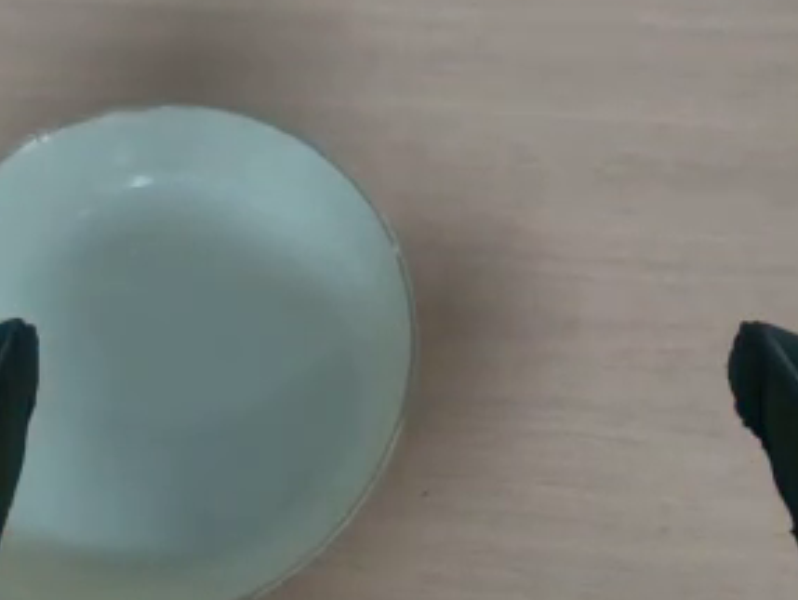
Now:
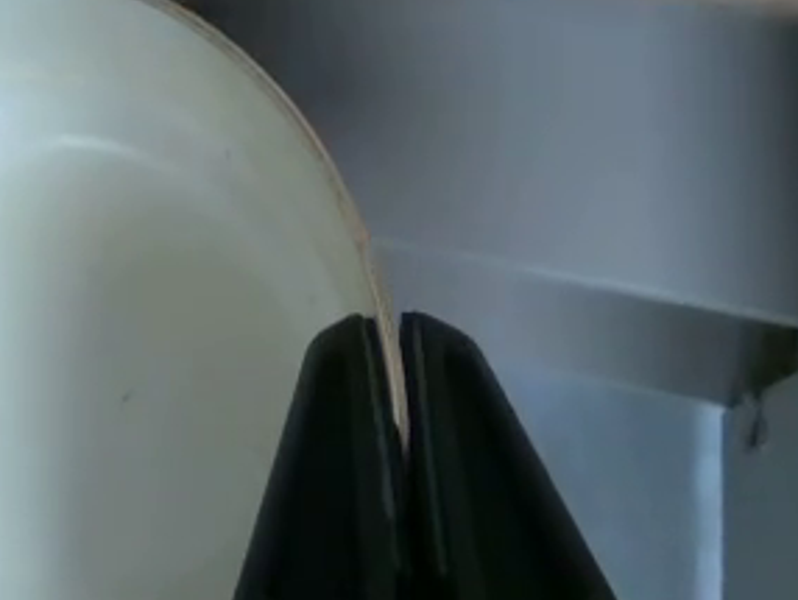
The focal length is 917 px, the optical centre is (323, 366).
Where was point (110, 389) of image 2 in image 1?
out of view
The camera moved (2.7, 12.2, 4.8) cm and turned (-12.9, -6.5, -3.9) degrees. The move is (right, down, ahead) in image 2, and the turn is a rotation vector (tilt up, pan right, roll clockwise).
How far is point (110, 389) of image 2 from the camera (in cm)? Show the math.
Same point in image 1: out of view, so can't triangulate
Estimated depth ≈ 16.1 cm
